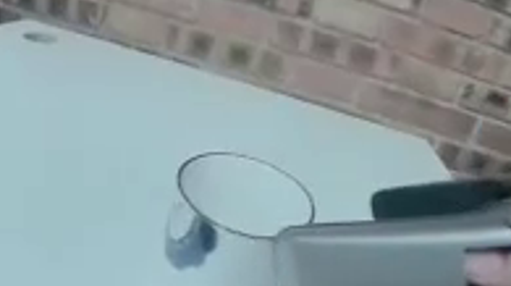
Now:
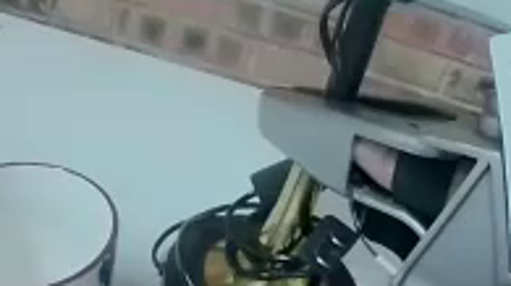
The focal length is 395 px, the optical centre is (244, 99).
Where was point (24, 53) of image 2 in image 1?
[87, 64]
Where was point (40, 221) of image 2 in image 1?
[223, 201]
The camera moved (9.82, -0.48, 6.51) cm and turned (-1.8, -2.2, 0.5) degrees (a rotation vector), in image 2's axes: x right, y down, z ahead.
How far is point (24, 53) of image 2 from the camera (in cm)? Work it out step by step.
Match in image 1: (87, 64)
Lens distortion: too large to triangulate
Depth: about 52.8 cm
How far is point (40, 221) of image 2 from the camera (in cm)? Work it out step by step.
Match in image 1: (223, 201)
Lens distortion: too large to triangulate
Depth: about 18.0 cm
